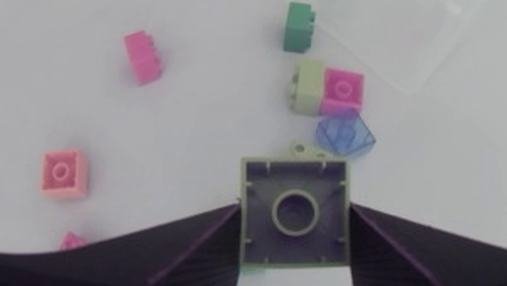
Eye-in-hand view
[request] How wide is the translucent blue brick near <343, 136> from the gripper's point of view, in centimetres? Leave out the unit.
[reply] 3.2
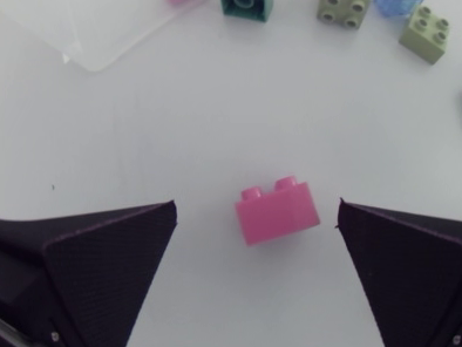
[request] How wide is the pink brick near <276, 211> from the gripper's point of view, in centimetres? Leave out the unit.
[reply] 1.9
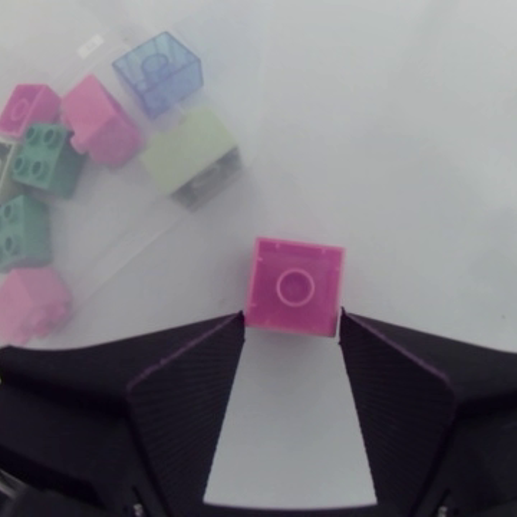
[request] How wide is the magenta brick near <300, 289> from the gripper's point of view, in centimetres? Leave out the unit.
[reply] 3.1
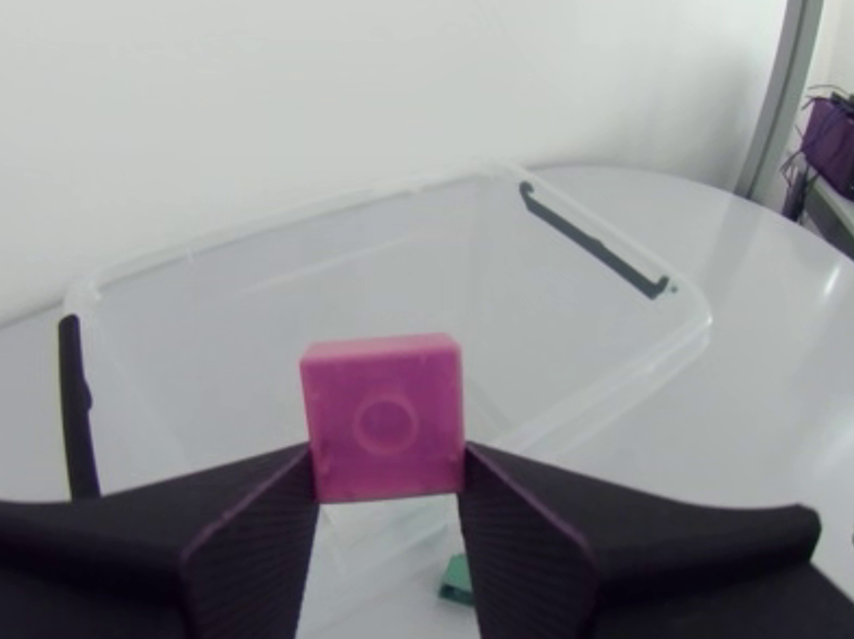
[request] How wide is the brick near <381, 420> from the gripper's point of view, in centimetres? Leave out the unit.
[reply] 3.1
